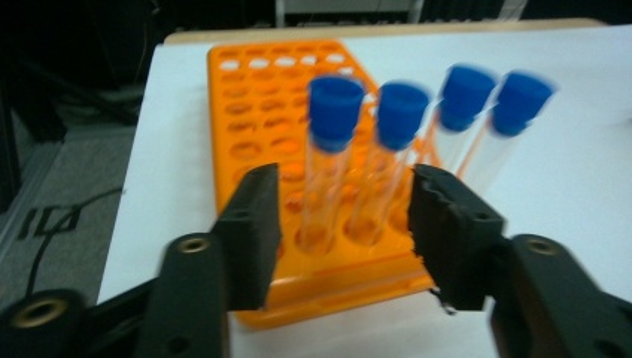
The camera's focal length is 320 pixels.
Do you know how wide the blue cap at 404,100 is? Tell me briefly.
Edge to edge, the blue cap at 404,100 spans 0.014 m.
